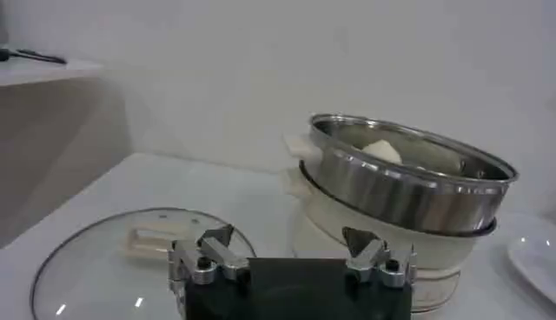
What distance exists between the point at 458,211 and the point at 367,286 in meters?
0.253

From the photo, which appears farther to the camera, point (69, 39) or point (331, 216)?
point (69, 39)

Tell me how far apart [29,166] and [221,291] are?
0.987 m

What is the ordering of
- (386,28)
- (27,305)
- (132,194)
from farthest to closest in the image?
(386,28) → (132,194) → (27,305)

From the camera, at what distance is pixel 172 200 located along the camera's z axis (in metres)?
0.585

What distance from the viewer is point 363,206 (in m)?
0.340

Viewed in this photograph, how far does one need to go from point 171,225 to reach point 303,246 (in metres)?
0.202

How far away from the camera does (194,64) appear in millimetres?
690

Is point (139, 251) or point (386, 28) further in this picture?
point (386, 28)

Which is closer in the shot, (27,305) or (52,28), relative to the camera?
(27,305)

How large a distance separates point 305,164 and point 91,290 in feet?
1.075

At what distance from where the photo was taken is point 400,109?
71.3cm

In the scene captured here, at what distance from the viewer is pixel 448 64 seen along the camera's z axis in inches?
26.28

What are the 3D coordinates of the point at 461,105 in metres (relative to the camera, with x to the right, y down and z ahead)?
(0.459, -0.135, 0.704)

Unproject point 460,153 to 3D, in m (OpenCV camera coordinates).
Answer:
(0.310, -0.011, 0.481)

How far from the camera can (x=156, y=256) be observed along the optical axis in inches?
15.77

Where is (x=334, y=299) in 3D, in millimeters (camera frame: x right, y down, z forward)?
(23, 54, 110)

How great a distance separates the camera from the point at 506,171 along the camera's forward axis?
37.8 centimetres

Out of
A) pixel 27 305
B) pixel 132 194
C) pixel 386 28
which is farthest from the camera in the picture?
pixel 386 28

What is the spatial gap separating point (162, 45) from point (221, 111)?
20.5 centimetres

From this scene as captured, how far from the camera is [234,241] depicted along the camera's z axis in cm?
49.5

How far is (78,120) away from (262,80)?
505 mm

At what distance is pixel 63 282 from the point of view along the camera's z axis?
0.363 meters
